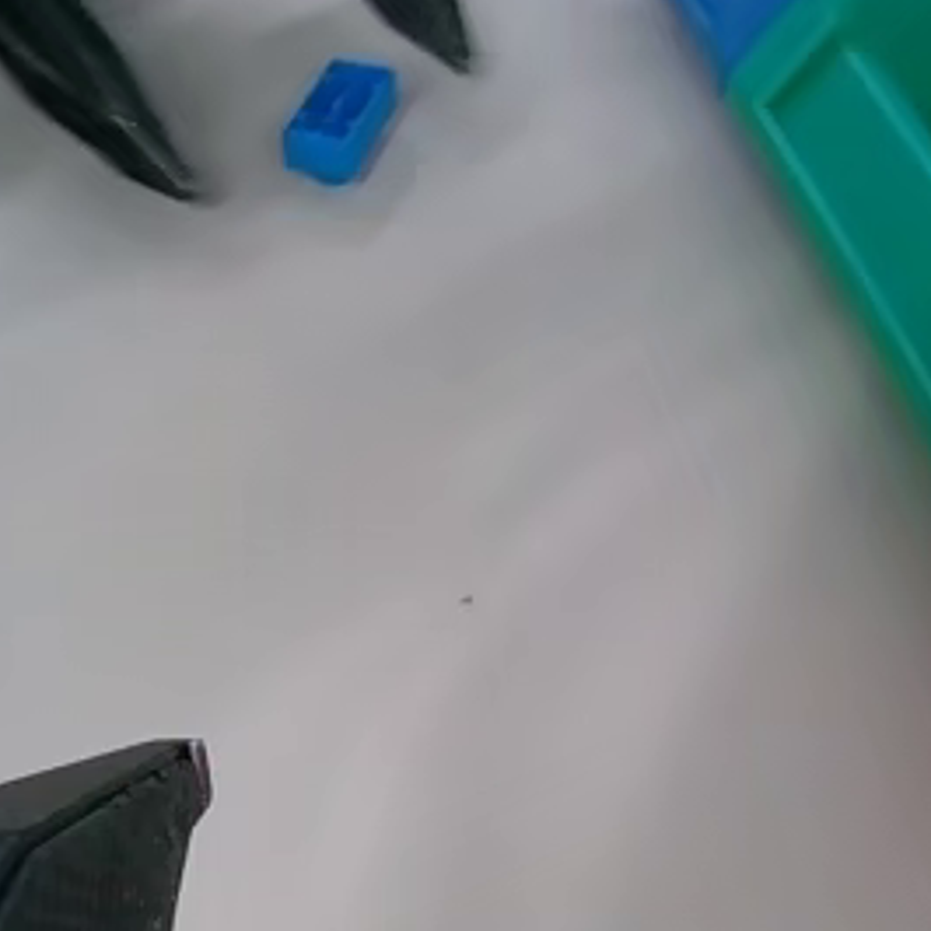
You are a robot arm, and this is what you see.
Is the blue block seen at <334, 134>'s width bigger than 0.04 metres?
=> No.
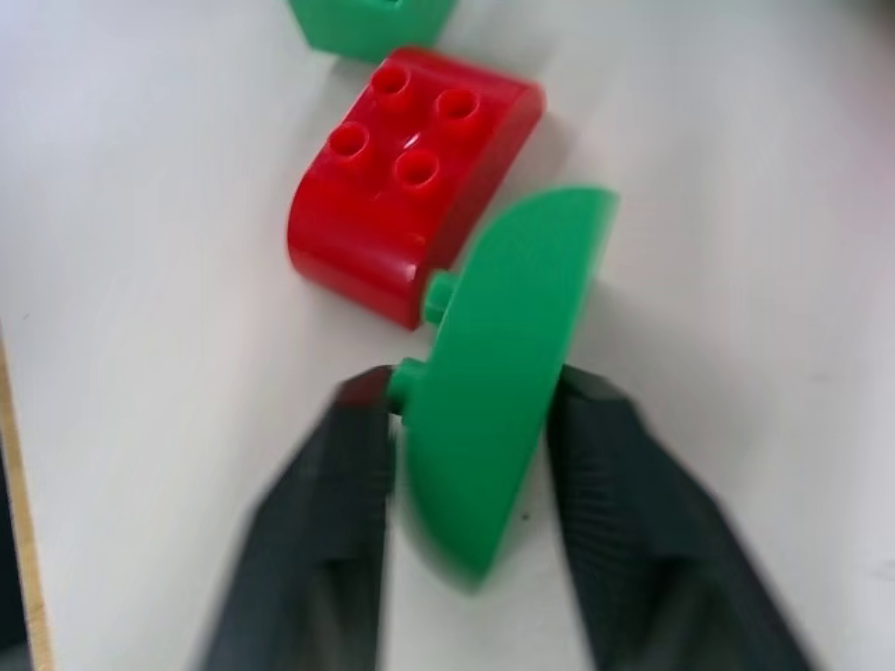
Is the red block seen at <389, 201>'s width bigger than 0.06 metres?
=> No.
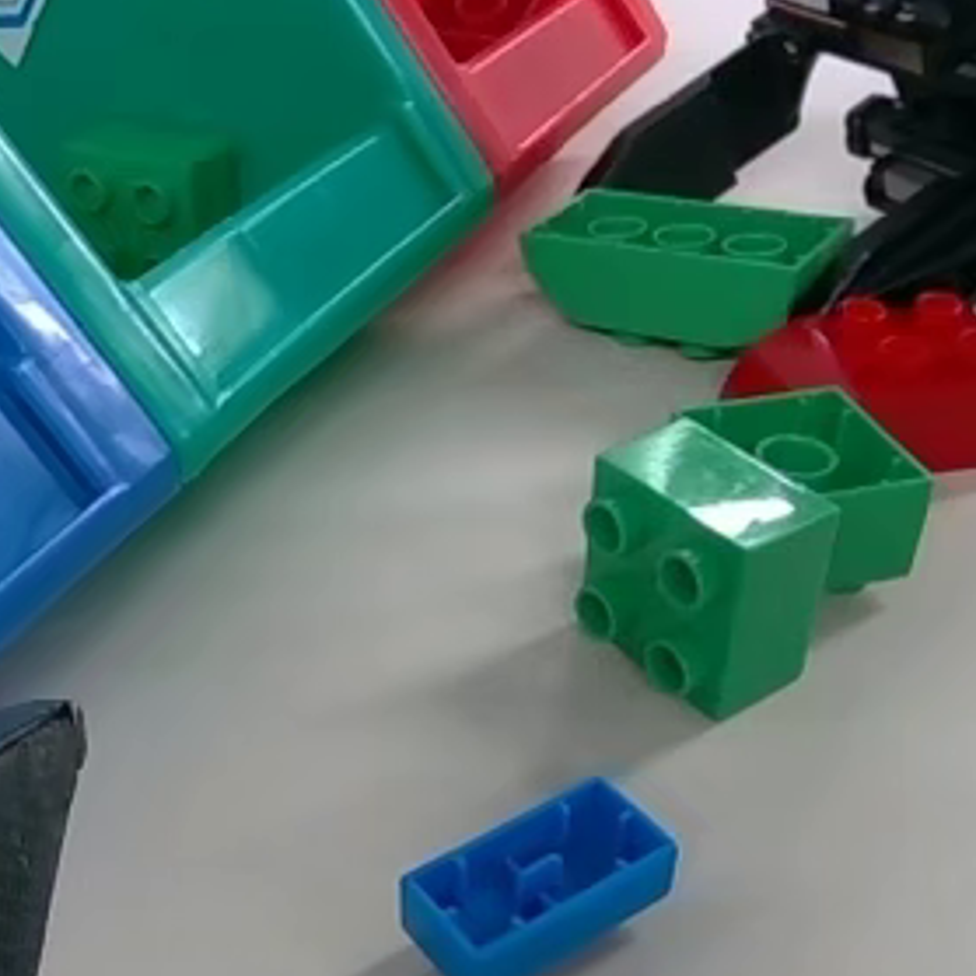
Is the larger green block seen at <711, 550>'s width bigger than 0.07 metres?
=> No.
